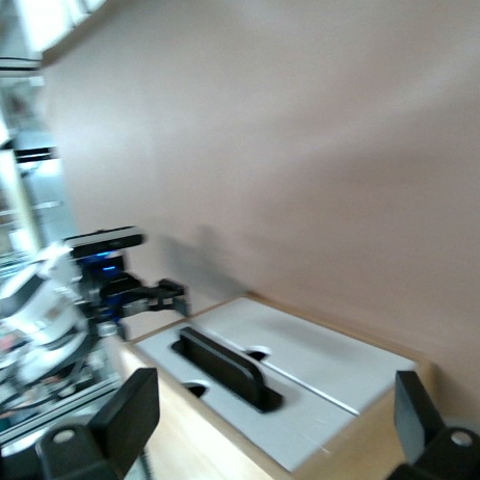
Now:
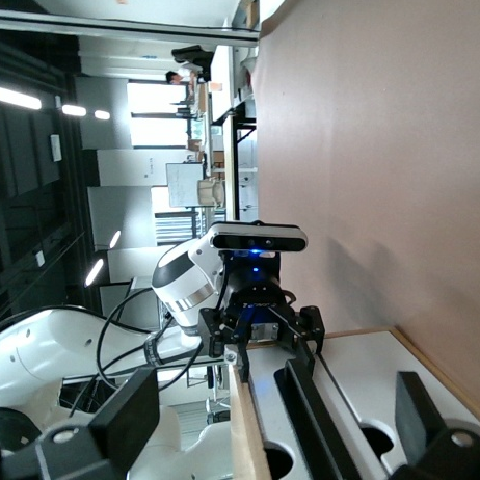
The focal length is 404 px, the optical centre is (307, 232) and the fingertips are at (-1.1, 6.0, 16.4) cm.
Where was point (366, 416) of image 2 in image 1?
[247, 345]
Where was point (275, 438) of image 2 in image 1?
[188, 379]
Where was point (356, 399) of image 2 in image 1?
[236, 339]
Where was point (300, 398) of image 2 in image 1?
[200, 347]
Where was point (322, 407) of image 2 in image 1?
[217, 343]
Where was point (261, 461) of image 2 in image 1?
[184, 392]
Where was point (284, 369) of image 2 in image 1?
[179, 339]
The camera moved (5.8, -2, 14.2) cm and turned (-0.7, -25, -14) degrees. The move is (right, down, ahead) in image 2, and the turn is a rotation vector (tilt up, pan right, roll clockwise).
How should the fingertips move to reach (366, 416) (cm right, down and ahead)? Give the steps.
In image 1: (247, 345)
Lens distortion: small
Corrected for the turn = (247, 345) rotated by (0.7, 25, 14) degrees = (399, 345)
Parallax in y = 345 − 416 = -71 px
Pixels from centre = 345 − 232 = 113 px
Depth = (focal length × move down − pixels from centre × move ahead) ÷ parallax = (404 × (-2) − 113 × 14.2) ÷ (-71) = (-808 − 1604.6) ÷ (-71) = -2412.6 ÷ (-71) = 34.0 cm
Right of the camera ≈ 5.0 cm
Down from the camera ≈ 15.6 cm
From the fingertips = (right, down, depth) − fingertips = (5.0, 15.6, 34.0) − (-1.1, 6.0, 16.4) = (6.1, 9.6, 17.6) cm
Between the fingers? no
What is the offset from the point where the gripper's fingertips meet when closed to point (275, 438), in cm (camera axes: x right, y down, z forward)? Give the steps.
In image 1: (188, 379)
Lens distortion: small
Corrected for the turn = (188, 379) rotated by (0.7, 25, 14) degrees = (337, 356)
Parallax in y = 356 − 438 = -82 px
Pixels from centre = 356 − 232 = 124 px
Depth = (focal length × move down − pixels from centre × move ahead) ÷ parallax = (404 × (-2) − 124 × 14.2) ÷ (-82) = (-808 − 1760.8) ÷ (-82) = -2568.8 ÷ (-82) = 31.3 cm
Right of the camera ≈ -2.4 cm
Down from the camera ≈ 16.2 cm
From the fingertips = (right, down, depth) − fingertips = (-2.4, 16.2, 31.3) − (-1.1, 6.0, 16.4) = (-1.3, 10.2, 14.9) cm
Between the fingers? no
